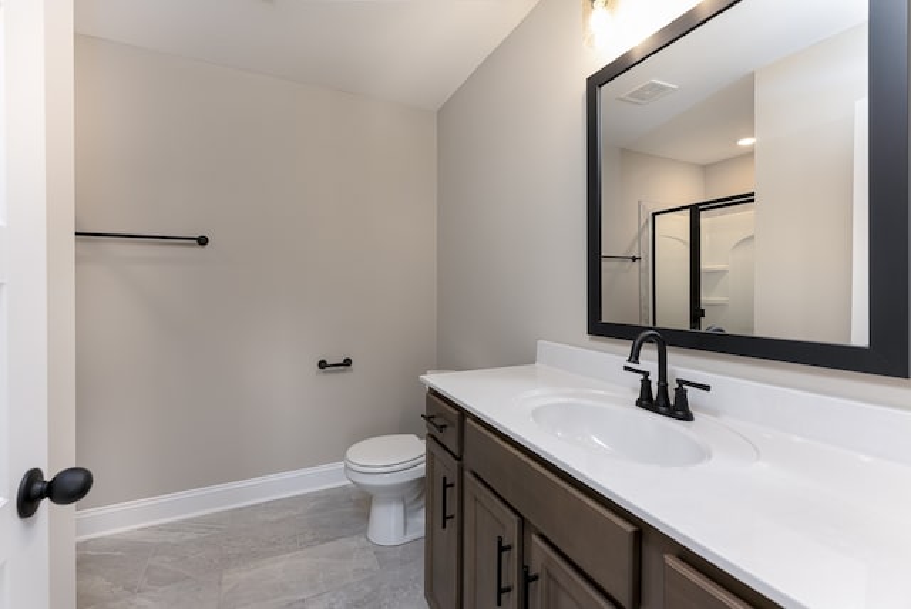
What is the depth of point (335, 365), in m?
2.406
